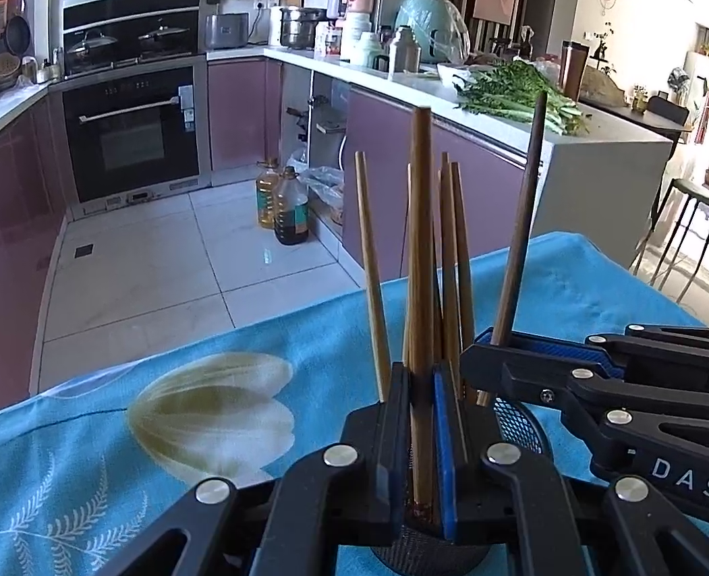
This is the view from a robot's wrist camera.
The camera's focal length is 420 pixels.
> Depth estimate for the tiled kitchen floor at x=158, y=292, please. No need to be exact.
5 ft
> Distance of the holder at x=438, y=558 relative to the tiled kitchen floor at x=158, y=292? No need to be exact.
5 ft
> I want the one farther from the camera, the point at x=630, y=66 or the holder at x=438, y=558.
the point at x=630, y=66
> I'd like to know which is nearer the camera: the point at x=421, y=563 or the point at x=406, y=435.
the point at x=406, y=435
